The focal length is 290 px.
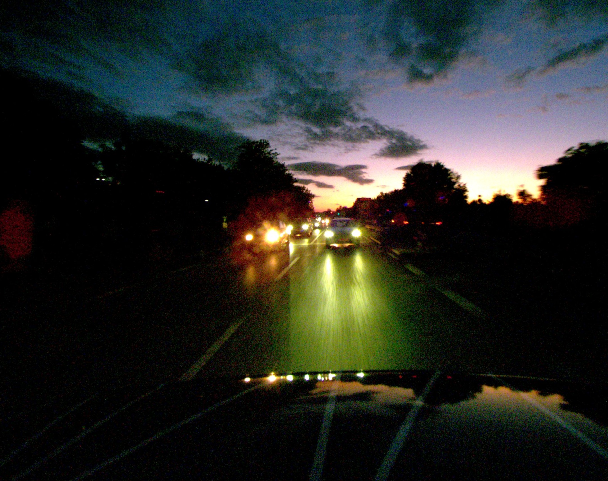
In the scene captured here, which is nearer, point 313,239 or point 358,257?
point 358,257

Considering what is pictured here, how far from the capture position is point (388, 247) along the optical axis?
1428 cm

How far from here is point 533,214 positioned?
85.5 ft

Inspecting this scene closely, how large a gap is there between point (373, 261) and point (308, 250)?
5262 mm

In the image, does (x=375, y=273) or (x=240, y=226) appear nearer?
(x=375, y=273)

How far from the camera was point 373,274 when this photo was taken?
318 inches

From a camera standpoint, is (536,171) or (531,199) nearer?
(536,171)

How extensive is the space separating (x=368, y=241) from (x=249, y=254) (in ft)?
25.4

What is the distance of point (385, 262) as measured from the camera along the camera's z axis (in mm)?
9988

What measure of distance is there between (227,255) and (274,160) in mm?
42468

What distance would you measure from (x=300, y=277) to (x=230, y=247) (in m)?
11.3

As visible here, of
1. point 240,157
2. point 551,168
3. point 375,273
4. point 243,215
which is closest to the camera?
point 375,273

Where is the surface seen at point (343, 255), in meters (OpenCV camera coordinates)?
(1.71, 0.65, 12.39)

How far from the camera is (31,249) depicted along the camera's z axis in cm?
1960

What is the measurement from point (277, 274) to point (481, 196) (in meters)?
30.9

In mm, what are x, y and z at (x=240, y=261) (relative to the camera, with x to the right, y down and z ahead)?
(-2539, 838, 12402)

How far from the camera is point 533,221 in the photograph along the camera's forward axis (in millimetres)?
25644

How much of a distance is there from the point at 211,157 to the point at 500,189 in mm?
69422

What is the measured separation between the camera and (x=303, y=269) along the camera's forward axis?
9.57 m

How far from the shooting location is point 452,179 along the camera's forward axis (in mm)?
50173

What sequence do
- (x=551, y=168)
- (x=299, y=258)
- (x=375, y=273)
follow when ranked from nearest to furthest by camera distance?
(x=375, y=273) → (x=299, y=258) → (x=551, y=168)

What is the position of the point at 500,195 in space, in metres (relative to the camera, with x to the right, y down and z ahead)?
(35.44, -8.05, 48.50)

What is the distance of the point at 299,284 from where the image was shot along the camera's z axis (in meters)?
7.49
